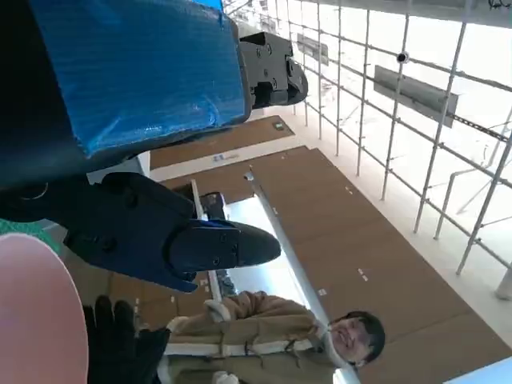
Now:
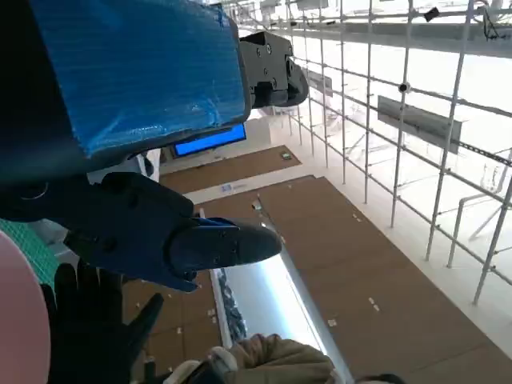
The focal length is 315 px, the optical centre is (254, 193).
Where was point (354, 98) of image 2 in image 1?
[350, 67]
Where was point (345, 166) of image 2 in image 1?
[338, 138]
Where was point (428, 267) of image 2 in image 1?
[416, 239]
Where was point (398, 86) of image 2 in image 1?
[397, 55]
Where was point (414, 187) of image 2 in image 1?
[406, 160]
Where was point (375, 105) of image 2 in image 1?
[372, 75]
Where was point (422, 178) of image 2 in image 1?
[415, 151]
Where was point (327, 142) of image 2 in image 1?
[321, 112]
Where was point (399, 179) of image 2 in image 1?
[392, 152]
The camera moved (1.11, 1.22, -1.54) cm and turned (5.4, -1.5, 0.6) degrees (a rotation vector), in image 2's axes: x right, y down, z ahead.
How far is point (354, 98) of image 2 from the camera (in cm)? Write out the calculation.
Same point in image 1: (350, 67)
Lens distortion: small
With the camera's turn undone = (350, 67) rotated by (-5.4, 1.5, -0.6) degrees = (355, 98)
Parallax in x = 355 − 354 = 1 px, too small to triangulate
Depth by eye ≈ 374.3 cm
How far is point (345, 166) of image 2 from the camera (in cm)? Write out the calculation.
Same point in image 1: (338, 138)
Lens distortion: small
With the camera's turn undone = (338, 138) rotated by (-5.4, 1.5, -0.6) degrees = (345, 167)
Parallax in y = 167 − 166 = 1 px, too small to triangulate
Depth by eye ≈ 406.9 cm
